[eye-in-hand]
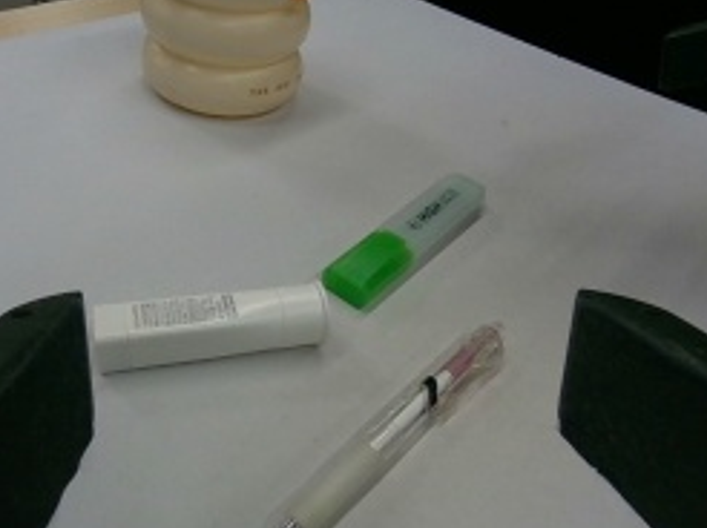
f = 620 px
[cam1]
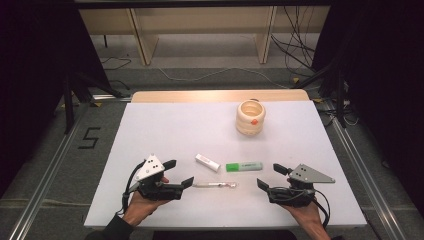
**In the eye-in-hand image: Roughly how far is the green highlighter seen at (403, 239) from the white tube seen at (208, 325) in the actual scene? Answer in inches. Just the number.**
4.4

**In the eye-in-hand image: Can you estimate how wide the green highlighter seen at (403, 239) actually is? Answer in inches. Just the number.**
1.1

